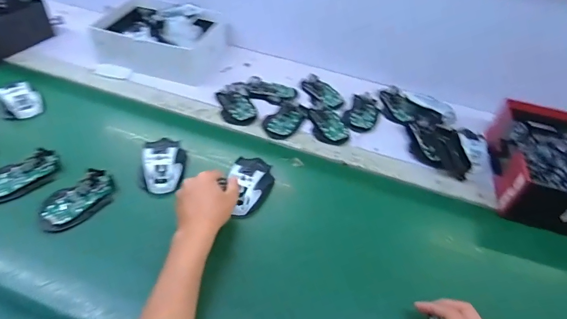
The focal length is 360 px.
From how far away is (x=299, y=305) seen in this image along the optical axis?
496 mm

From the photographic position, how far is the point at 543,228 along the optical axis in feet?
1.971

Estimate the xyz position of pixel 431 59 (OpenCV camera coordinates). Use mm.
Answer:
(444, -298, 1085)

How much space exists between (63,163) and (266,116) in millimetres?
371

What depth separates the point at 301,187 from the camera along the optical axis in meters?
0.620

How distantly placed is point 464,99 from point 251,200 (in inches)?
33.19

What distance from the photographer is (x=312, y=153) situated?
0.668 metres

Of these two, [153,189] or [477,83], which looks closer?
[153,189]

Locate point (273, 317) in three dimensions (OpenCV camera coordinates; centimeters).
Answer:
(-1.3, 20.9, 48.0)

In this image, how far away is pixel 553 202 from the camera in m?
0.558

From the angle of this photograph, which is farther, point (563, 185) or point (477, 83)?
point (477, 83)

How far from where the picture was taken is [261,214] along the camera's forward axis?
0.585 metres

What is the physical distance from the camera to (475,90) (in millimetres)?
1075

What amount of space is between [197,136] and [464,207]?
0.485 m

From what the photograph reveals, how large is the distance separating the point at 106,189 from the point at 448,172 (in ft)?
1.920

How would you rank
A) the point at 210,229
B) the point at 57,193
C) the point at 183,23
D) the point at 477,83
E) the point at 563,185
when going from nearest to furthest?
the point at 210,229
the point at 57,193
the point at 563,185
the point at 183,23
the point at 477,83

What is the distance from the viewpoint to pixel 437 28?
101.7cm

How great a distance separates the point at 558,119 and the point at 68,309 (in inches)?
34.57

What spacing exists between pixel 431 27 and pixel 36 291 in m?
1.070

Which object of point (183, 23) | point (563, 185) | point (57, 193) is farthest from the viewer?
point (183, 23)

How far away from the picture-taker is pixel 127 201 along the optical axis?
58.4cm

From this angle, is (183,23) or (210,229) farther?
(183,23)

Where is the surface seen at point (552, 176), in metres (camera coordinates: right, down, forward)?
(0.489, 0.031, 0.661)
